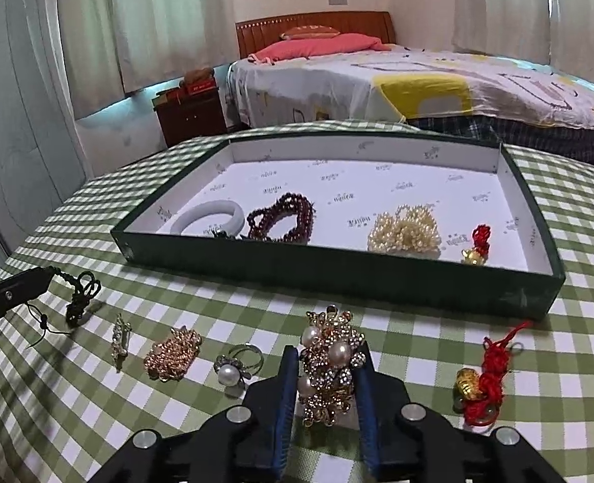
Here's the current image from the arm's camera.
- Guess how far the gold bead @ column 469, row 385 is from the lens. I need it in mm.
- It's about 110mm away.
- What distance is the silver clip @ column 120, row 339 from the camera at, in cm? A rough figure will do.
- Close to 17cm.
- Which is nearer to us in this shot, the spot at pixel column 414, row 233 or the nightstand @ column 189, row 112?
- Going with the spot at pixel column 414, row 233.
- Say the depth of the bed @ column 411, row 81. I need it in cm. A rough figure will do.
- Close to 49cm.
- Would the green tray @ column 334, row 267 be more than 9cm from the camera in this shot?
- yes
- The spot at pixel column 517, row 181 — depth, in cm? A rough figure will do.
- 21cm or so.
